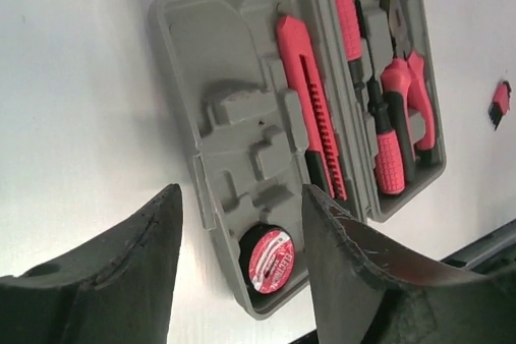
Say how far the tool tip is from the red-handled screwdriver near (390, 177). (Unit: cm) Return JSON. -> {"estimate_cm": 21.4}
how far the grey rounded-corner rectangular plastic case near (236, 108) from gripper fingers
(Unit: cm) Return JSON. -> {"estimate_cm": 9.0}
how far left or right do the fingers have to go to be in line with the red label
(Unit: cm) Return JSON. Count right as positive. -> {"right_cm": 1.8}
